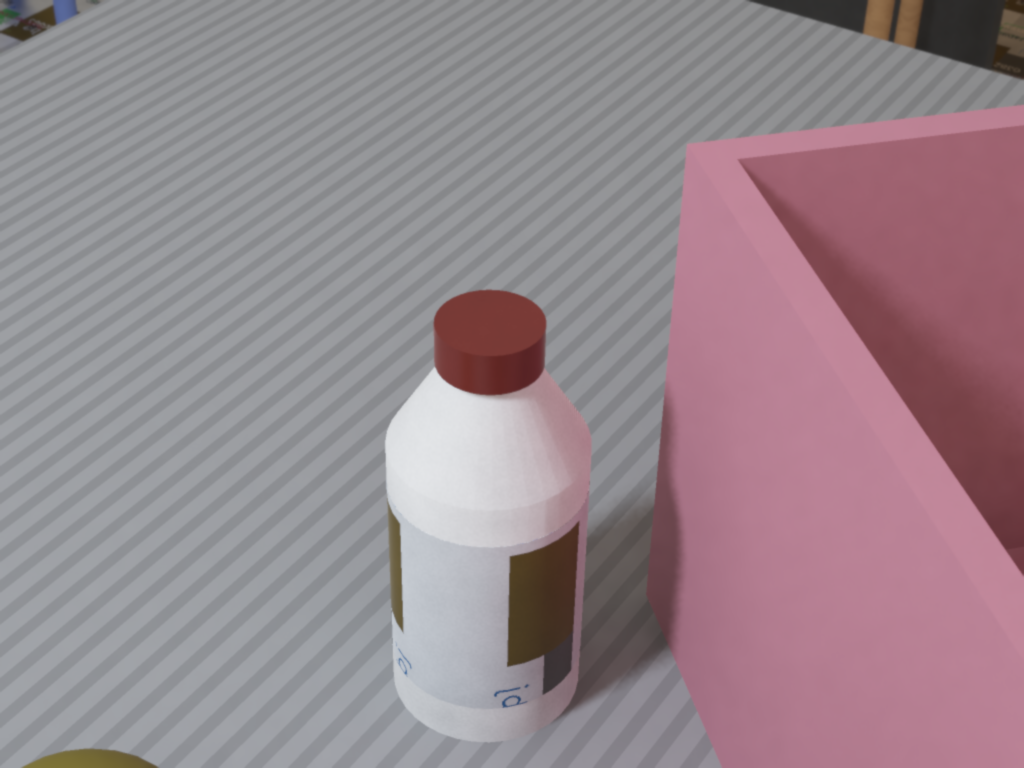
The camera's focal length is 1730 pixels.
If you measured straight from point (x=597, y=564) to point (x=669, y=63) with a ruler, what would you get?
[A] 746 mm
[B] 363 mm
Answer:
B
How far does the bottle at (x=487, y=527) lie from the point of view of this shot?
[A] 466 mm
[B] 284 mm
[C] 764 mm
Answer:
A
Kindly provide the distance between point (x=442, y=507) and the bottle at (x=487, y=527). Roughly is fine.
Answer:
13 mm.
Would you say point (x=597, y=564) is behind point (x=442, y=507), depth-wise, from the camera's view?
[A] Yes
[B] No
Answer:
A
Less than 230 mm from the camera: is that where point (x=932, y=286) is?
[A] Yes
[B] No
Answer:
B
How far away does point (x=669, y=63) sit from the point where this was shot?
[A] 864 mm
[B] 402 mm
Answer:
A
